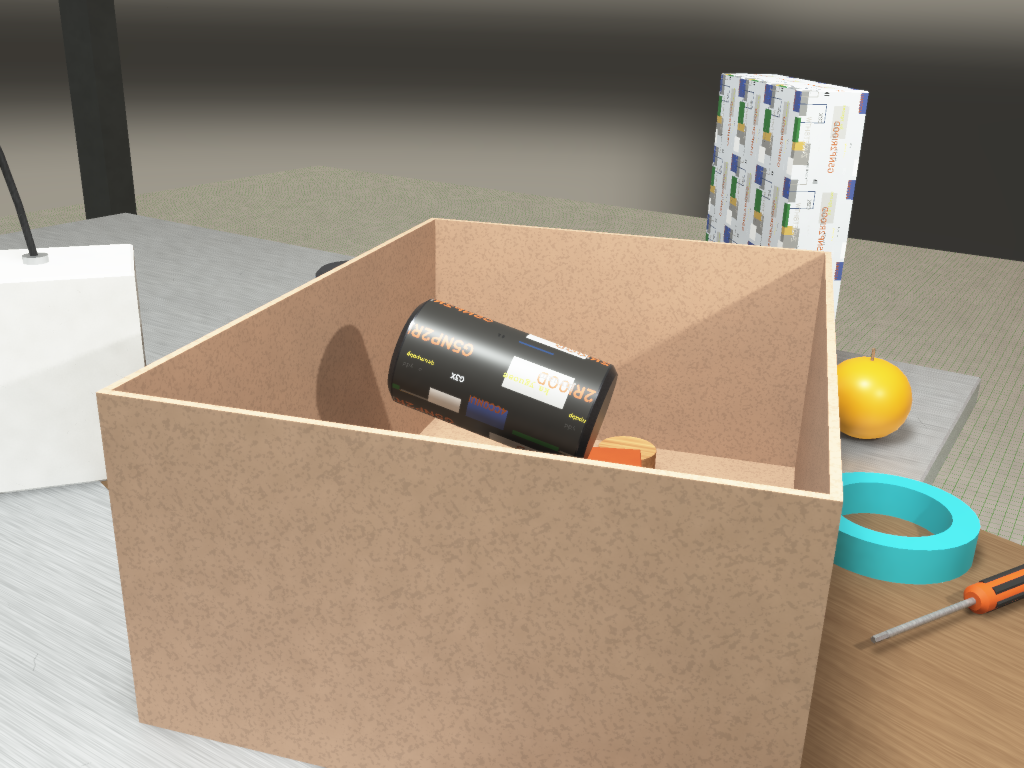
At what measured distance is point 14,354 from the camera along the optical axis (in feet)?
2.165

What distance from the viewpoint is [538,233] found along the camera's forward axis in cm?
75.1

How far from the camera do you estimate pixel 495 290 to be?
0.777 metres

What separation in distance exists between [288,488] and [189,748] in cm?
15.1

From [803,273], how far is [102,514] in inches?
20.16

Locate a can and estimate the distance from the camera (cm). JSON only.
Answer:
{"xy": [500, 381], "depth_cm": 55.2}

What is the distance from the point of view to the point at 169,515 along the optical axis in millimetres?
427

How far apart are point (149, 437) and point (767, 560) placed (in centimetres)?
25.4

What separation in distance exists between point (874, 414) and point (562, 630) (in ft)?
1.583

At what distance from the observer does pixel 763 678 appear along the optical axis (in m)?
0.372

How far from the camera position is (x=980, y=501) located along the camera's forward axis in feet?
7.549

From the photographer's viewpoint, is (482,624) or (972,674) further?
(972,674)

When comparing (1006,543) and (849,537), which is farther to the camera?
(1006,543)

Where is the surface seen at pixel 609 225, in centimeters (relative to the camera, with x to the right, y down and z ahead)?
(50.5, -82.1, 514.0)

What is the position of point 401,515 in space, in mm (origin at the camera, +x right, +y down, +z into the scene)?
(-44, 52, 393)

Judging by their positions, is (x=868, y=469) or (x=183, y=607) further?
(x=868, y=469)

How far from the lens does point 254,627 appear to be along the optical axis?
0.435 metres

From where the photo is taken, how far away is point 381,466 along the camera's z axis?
0.388m
